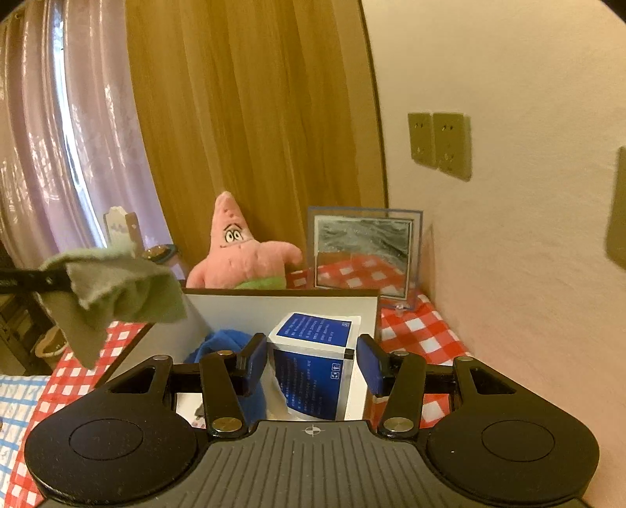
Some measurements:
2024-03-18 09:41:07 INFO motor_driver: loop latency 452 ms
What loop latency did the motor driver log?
The motor driver logged a loop latency of 452 ms.
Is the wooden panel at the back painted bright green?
No, it's wood-brown.
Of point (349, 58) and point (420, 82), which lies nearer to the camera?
Point (420, 82)
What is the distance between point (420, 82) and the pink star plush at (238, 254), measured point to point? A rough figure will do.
~439 mm
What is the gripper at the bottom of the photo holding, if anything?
Possibly the blue and white packet
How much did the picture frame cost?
I can't tell the frame's price from a photo.
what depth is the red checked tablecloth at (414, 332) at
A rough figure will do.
~463 mm
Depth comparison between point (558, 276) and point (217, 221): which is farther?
Point (217, 221)
